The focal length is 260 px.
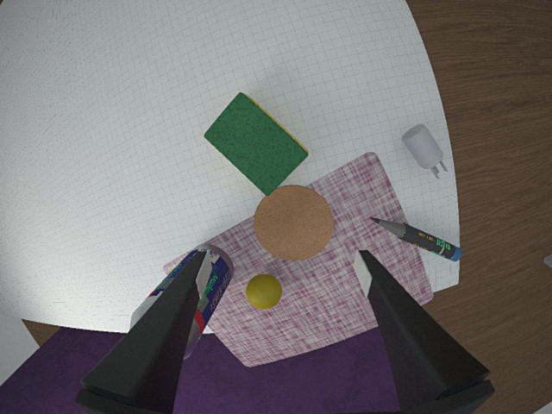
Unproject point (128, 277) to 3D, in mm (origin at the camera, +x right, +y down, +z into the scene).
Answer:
(-241, 115, 360)

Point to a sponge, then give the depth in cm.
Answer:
(255, 143), 24.0 cm

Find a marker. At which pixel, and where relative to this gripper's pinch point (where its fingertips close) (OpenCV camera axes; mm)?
(422,239), offset (161, 7, 117)

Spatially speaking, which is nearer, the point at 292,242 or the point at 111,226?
the point at 292,242

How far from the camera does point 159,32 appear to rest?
24.5 cm

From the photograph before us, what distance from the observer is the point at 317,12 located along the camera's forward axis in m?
0.22

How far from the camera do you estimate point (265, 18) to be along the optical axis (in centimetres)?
22.8

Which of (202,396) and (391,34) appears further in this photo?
(202,396)

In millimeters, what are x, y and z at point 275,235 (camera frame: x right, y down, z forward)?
(-1, 32, 294)

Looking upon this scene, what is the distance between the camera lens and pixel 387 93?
23.5 centimetres

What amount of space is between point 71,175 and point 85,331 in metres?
1.34

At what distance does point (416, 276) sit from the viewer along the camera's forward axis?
0.29m

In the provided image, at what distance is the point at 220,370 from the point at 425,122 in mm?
848

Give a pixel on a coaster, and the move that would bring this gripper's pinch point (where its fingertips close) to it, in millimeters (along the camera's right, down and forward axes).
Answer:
[293, 222], offset (16, -11, 148)

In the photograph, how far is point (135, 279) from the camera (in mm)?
358

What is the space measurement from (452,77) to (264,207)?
1126 millimetres

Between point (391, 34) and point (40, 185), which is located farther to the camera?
point (40, 185)

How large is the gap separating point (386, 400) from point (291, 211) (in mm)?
535

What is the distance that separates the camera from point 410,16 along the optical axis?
20.2cm

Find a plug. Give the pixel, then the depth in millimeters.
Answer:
(423, 148), 216 millimeters

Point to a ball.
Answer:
(264,291)

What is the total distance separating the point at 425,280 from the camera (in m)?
0.29
